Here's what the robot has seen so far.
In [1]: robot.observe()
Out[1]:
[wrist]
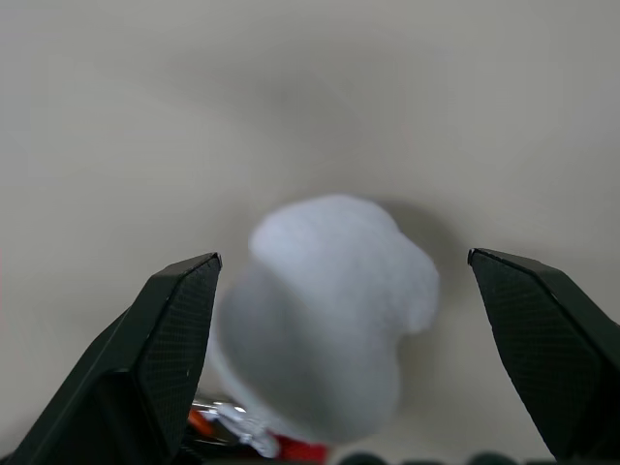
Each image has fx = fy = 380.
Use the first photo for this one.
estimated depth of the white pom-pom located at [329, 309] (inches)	3.9
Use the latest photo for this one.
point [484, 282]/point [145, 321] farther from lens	point [484, 282]
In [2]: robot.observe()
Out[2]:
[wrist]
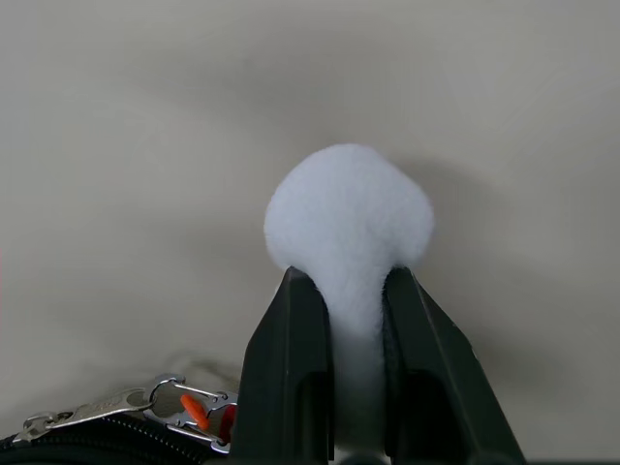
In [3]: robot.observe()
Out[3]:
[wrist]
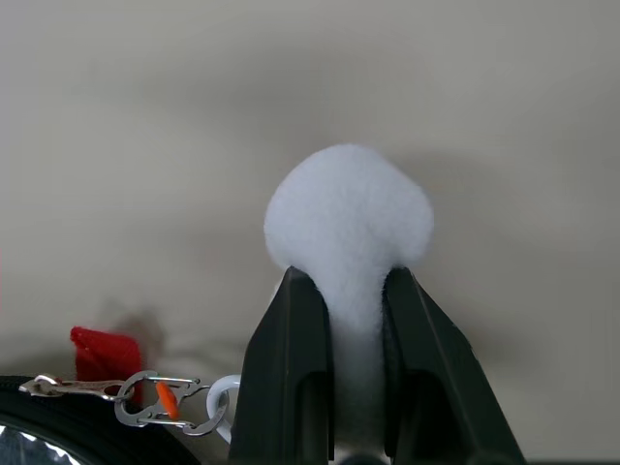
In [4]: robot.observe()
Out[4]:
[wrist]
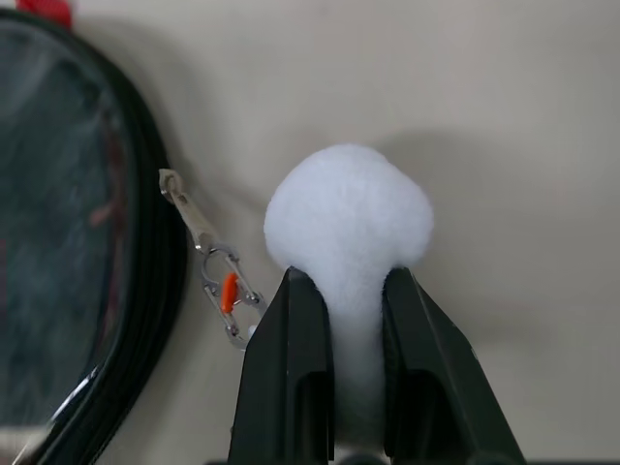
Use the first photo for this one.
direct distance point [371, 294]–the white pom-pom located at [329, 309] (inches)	0.5
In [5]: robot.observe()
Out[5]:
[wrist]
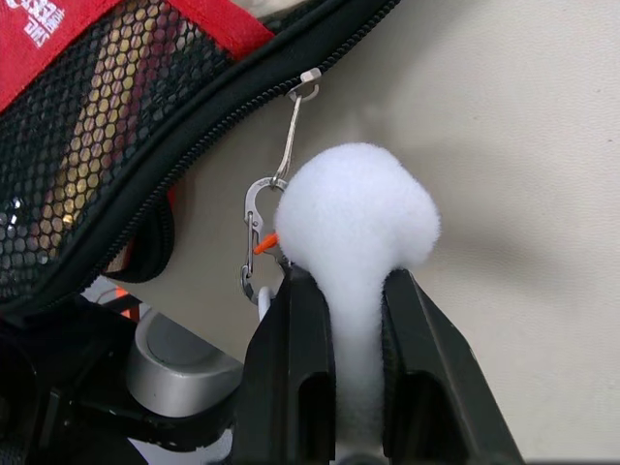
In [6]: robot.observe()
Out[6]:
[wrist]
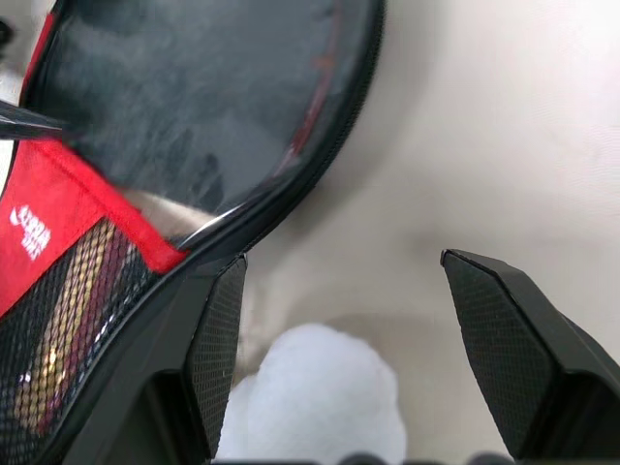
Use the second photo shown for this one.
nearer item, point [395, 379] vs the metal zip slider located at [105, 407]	point [395, 379]
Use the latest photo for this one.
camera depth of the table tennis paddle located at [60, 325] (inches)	6.6
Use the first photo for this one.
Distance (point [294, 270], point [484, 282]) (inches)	1.9
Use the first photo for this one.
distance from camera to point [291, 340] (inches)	3.9
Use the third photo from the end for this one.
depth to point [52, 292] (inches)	5.5
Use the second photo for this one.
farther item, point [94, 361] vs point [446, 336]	point [94, 361]
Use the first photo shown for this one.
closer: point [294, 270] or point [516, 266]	point [516, 266]
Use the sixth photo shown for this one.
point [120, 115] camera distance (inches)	7.4
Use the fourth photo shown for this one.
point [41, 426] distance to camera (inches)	5.0
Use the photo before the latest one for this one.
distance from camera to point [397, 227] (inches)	2.9
